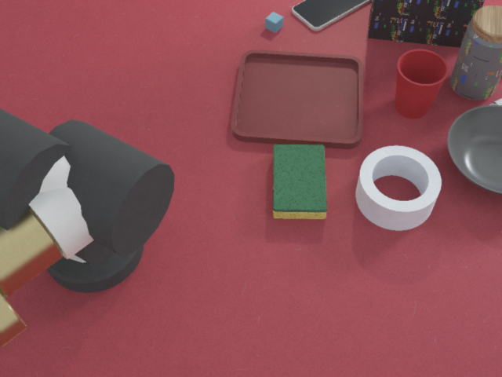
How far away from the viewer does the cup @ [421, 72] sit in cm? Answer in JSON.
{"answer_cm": 98.9}
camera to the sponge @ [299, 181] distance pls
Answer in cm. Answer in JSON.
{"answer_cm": 90.7}
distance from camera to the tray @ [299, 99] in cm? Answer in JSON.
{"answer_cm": 102.1}
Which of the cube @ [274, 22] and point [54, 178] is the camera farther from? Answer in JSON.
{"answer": "cube @ [274, 22]"}
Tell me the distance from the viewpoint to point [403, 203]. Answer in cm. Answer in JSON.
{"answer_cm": 85.6}
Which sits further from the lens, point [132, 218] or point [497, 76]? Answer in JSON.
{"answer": "point [497, 76]"}
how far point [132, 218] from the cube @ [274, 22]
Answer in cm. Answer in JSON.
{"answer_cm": 57.5}
